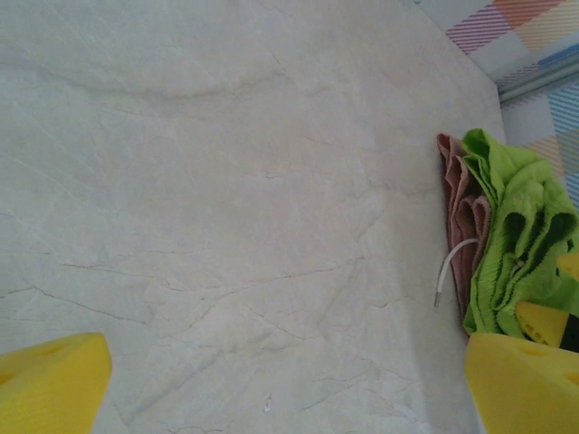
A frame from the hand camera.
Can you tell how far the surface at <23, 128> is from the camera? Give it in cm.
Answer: Approximately 18.3 cm
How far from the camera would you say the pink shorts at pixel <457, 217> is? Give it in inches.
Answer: Approximately 17.8 in
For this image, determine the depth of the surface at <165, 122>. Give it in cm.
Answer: Approximately 23.6 cm
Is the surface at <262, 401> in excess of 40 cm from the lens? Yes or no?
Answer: No
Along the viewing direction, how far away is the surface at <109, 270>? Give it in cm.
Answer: Approximately 19.6 cm
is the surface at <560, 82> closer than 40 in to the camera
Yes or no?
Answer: Yes
